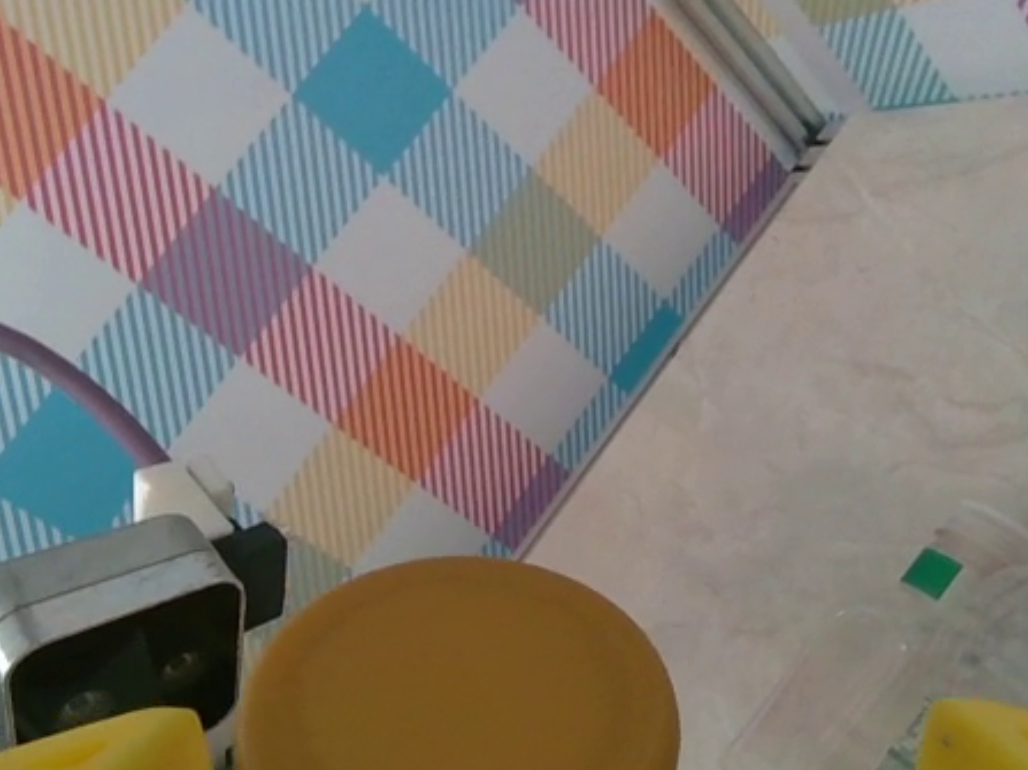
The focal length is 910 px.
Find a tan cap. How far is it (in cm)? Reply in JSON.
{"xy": [456, 757], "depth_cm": 8.0}
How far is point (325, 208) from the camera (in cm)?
67.3
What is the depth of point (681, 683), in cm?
51.4
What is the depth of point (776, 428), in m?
0.585
